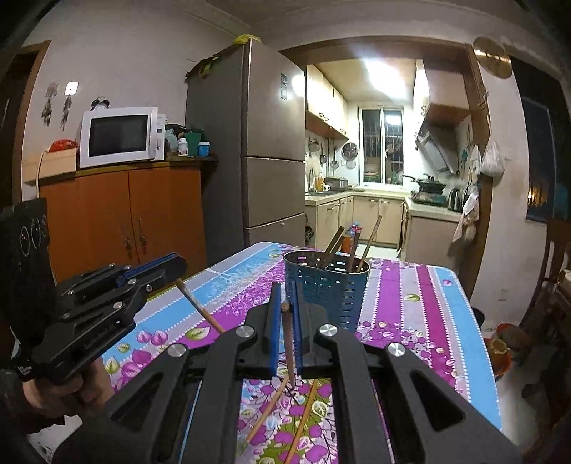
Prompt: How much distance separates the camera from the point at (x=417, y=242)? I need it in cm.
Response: 151.1 cm

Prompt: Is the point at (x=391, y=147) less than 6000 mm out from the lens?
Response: yep

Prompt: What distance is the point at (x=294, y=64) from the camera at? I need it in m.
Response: 1.111 m

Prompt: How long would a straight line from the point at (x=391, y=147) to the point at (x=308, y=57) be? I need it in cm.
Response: 234.3 cm

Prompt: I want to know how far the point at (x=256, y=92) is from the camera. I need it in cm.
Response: 92.7 cm

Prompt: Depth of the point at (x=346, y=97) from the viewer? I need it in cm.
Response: 288.0 cm

